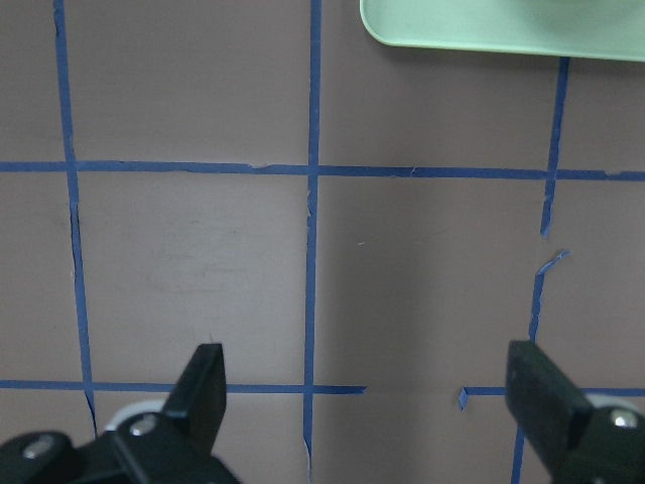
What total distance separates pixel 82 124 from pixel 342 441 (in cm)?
42.6

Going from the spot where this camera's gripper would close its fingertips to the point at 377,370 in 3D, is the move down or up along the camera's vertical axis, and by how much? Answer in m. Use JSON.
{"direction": "down", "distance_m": 0.102}

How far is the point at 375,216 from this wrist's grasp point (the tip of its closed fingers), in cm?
32.4

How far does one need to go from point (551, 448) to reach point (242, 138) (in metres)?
0.400

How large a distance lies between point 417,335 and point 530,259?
141 mm

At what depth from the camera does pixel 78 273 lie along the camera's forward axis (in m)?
0.481

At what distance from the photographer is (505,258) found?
0.486 metres

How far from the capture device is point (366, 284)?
0.489 metres

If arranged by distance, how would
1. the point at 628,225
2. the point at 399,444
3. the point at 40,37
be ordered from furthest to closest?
the point at 399,444 → the point at 628,225 → the point at 40,37

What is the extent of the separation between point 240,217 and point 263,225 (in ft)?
0.080

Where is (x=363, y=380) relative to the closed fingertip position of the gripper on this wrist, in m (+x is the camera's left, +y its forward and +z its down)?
(-0.024, 0.351, 0.113)

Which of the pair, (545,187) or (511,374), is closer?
(511,374)

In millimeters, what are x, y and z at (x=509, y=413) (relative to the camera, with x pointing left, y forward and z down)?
(-198, 521, 192)

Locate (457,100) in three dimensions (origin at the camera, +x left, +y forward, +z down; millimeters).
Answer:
(-122, 455, -135)

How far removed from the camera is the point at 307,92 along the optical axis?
45.2 centimetres

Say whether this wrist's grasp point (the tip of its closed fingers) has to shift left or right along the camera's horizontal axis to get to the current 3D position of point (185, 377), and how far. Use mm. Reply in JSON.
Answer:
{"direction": "left", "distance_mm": 49}

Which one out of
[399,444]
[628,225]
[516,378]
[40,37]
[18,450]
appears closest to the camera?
[18,450]

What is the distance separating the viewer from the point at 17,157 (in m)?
0.460

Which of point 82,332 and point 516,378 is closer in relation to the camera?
point 516,378

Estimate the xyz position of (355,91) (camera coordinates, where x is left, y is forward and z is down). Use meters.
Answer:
(-0.023, 0.452, -0.143)

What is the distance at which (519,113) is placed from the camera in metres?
0.458

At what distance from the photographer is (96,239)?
474mm

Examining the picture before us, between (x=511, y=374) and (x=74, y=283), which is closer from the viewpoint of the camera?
(x=511, y=374)

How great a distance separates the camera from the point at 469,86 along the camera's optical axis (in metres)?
0.452

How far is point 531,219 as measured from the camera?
1.570 feet

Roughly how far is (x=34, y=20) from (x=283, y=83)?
0.779ft

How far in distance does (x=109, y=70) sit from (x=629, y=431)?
0.486 m
